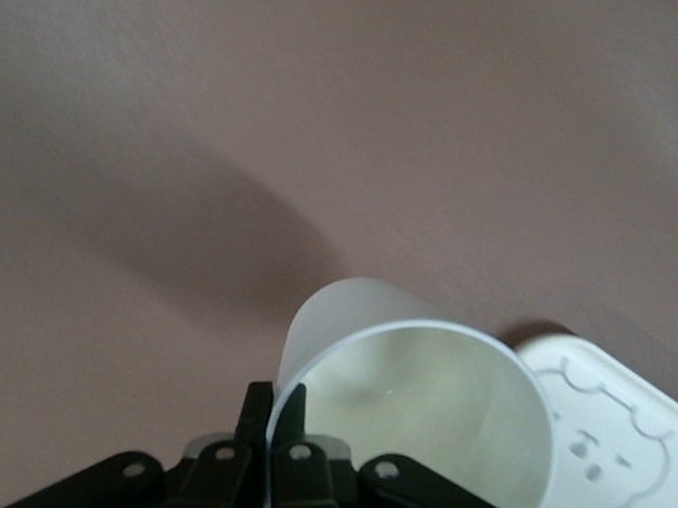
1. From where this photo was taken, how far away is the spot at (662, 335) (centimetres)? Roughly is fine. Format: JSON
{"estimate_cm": 30}
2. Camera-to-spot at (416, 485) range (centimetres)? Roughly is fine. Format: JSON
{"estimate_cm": 11}
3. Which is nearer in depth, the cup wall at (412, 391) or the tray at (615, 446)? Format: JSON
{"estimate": "cup wall"}
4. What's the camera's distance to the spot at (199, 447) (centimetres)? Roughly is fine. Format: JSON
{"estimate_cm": 13}
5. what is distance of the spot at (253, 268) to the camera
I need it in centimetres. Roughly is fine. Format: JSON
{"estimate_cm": 27}
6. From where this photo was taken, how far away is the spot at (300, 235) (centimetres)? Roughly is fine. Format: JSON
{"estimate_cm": 27}
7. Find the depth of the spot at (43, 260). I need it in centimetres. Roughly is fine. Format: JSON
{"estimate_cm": 26}
